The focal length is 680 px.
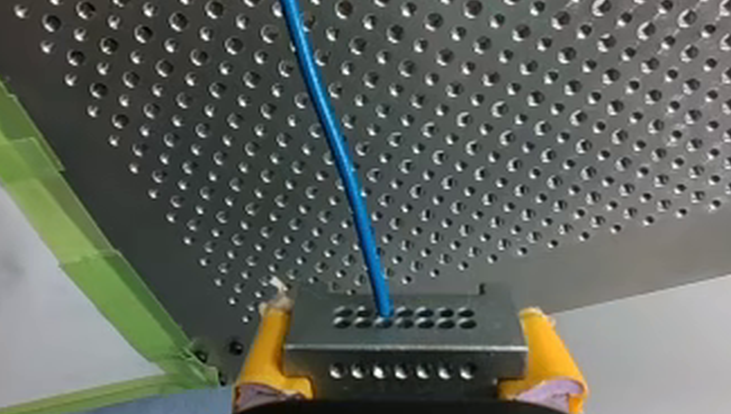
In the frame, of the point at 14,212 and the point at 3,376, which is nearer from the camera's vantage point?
the point at 14,212

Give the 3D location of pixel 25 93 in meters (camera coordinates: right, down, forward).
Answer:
(-0.181, -0.060, 0.375)

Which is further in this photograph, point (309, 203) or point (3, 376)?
point (3, 376)

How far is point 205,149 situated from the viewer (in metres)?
0.394

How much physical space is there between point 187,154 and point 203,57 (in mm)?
62

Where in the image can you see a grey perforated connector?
(405, 334)

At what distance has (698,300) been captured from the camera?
66.3 centimetres

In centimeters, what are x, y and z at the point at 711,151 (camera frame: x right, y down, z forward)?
(20.3, -3.2, 39.1)

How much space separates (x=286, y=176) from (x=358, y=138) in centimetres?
5.1

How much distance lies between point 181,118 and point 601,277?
0.290 metres

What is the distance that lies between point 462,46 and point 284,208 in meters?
0.148

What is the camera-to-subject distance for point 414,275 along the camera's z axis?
1.494 feet

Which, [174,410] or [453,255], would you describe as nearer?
[453,255]

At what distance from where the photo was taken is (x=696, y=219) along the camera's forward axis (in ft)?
1.374

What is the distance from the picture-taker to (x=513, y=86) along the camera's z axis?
368 mm

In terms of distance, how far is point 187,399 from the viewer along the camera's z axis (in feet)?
2.172

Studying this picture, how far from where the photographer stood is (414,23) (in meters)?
0.343

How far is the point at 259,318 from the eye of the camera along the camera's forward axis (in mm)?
486

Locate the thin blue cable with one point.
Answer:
(331,131)
